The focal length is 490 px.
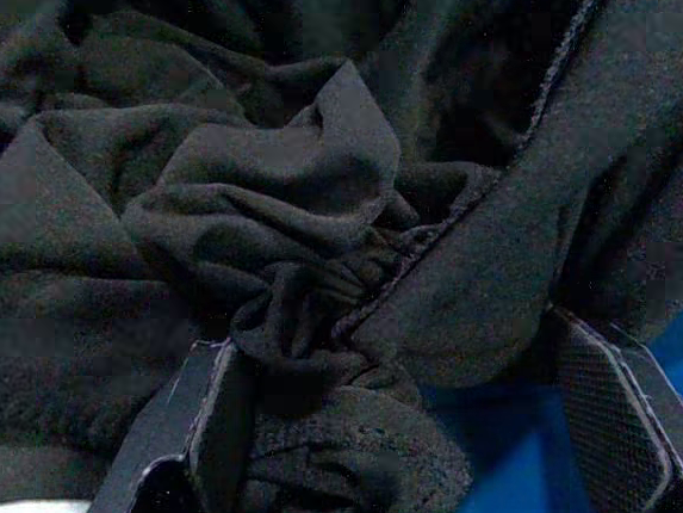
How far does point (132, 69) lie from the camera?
0.414 ft

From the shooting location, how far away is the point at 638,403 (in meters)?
0.076

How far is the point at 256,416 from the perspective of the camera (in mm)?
95

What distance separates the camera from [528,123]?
3.36 inches

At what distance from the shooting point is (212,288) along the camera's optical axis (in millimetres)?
91

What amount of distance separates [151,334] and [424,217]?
0.192 ft

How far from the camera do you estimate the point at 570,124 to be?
0.076 meters

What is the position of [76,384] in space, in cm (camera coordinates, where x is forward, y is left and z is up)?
(9.0, 4.9, -2.4)

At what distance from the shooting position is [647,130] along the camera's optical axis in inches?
3.14

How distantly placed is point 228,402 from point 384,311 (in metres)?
0.033

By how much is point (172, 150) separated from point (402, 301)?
0.193 ft

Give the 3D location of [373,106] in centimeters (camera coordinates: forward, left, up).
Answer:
(9.3, -0.6, 2.8)

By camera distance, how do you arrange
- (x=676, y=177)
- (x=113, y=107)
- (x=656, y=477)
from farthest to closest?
(x=113, y=107) → (x=676, y=177) → (x=656, y=477)

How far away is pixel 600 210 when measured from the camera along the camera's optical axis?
3.87 inches

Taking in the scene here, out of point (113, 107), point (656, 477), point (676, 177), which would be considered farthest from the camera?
point (113, 107)

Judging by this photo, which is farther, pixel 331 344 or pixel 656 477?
pixel 331 344

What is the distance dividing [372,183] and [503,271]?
3.1 centimetres

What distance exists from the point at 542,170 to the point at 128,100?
0.103 meters

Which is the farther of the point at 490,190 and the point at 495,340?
the point at 495,340

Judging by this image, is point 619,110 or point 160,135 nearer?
point 619,110

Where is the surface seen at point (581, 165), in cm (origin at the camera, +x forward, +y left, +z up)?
(7.8, -3.8, 1.5)

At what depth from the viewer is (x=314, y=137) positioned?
0.096 m

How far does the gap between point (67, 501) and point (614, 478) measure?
92 millimetres
